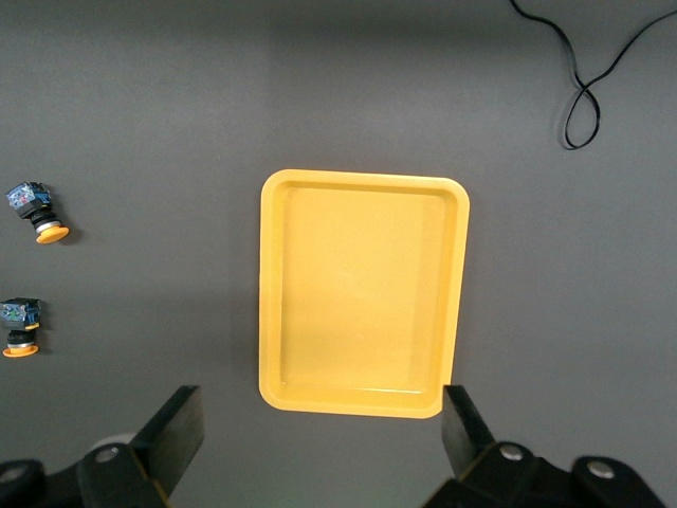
The yellow tray is roughly 266 millimeters across.
Looking through the camera, the yellow tray is about 571 millimeters away.
